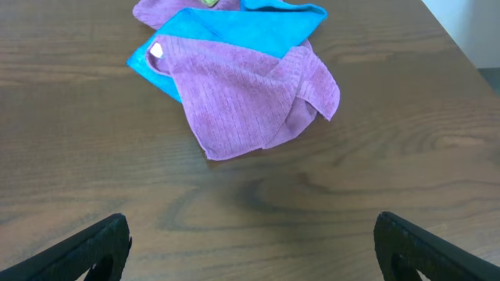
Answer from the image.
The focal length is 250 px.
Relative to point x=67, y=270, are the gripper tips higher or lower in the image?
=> Higher.
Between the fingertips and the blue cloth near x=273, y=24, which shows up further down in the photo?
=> The fingertips.
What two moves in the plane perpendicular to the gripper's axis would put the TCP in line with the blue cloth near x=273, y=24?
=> Right 3.8 cm, up 7.1 cm.
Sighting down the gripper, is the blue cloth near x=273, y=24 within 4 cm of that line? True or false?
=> False.
